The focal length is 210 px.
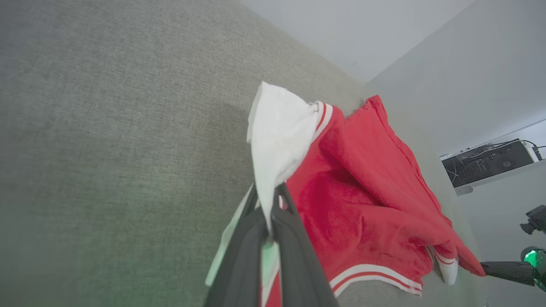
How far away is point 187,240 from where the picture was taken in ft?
0.409

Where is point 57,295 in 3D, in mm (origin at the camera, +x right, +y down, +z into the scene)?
(-100, 69, 89)

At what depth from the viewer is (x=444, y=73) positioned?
74.1cm

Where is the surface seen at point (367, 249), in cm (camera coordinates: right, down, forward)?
(10.1, 10.8, 21.8)

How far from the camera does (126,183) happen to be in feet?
0.395

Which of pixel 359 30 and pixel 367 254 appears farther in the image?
pixel 359 30

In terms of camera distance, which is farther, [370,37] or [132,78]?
[370,37]

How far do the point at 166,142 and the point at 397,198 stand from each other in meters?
0.258

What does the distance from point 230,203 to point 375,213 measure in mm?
162

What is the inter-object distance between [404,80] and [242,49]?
76.8 centimetres

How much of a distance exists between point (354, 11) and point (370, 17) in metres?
0.053

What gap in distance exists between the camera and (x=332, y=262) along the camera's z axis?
175 millimetres

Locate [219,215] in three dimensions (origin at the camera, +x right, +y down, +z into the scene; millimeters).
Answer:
(-35, 46, 139)

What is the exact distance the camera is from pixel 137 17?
0.589 ft

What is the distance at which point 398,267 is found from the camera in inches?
9.49

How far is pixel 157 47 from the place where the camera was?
174mm

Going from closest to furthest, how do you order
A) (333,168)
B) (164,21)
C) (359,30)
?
1. (164,21)
2. (333,168)
3. (359,30)

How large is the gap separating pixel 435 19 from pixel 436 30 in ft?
0.137

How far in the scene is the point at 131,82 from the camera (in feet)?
0.489

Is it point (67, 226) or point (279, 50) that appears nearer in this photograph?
point (67, 226)

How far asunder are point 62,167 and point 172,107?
0.241ft

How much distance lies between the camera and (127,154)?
127 mm

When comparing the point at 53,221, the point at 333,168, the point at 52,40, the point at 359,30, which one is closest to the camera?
the point at 53,221
